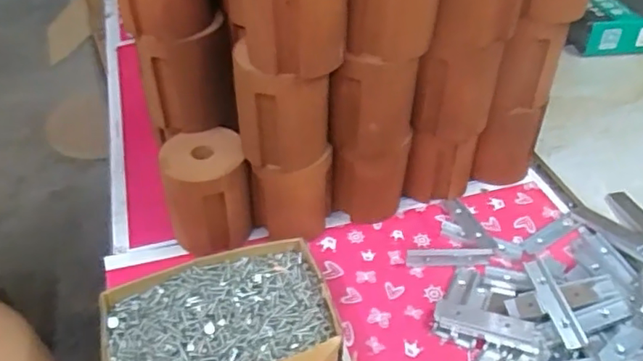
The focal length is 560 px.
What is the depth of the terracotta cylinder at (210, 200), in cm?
54.6
